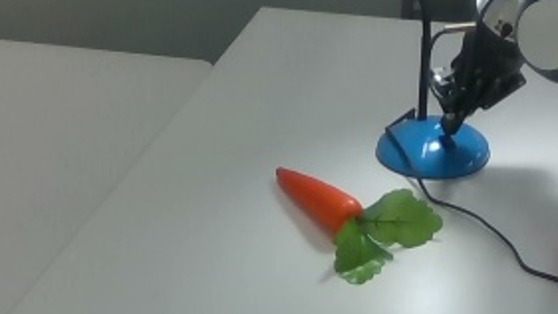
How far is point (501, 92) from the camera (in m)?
1.403
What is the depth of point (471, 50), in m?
1.320
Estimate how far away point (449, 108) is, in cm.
139.4
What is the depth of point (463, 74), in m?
1.347
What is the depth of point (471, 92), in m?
1.372
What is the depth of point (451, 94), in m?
1.407
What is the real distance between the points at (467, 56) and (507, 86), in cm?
9.5
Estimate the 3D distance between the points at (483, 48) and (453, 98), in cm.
11.0
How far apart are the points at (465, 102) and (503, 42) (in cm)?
10.5
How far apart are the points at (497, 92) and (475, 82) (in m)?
0.063
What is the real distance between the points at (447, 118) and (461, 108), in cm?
2.6
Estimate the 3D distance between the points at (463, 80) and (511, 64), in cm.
6.2
